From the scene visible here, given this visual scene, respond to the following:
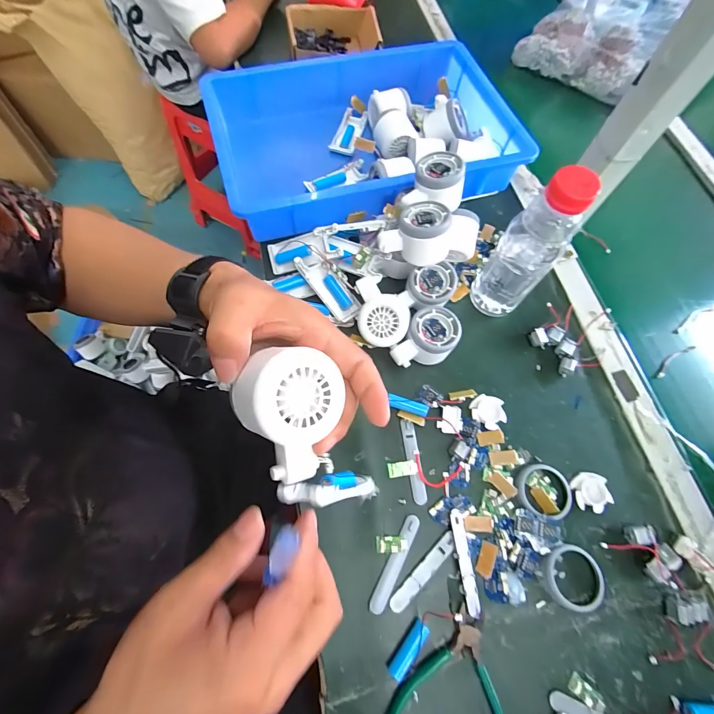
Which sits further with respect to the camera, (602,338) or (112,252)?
(602,338)

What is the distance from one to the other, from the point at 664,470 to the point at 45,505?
1.906 ft

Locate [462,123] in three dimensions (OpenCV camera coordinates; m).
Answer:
(0.163, -0.358, 0.536)

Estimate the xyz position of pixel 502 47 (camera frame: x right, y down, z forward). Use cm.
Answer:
(30.8, -65.6, 73.8)

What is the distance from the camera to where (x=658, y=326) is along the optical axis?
47.8 centimetres

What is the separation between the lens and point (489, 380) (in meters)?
0.443

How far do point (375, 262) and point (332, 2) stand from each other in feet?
1.964

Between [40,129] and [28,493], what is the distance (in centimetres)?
176.0

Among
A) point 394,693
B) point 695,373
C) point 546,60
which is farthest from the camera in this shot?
point 546,60

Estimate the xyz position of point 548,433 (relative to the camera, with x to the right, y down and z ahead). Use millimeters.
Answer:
(231, 92, 420)

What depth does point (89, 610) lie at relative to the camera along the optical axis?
0.815ft

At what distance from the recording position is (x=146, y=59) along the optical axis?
0.757 meters

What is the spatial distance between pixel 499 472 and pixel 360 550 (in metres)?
0.175

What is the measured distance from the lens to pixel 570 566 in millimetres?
365

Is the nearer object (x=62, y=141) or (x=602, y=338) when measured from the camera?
(x=602, y=338)

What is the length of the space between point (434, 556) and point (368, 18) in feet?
2.952

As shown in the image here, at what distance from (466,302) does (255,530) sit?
38.9cm

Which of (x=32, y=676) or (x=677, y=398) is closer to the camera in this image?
(x=32, y=676)

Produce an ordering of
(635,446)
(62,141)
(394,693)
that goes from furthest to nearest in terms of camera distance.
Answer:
1. (62,141)
2. (635,446)
3. (394,693)

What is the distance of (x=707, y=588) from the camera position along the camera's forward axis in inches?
14.12

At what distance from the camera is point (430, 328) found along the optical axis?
1.345 feet

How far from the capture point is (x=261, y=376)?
191 mm

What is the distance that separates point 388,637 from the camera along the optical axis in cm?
33.2
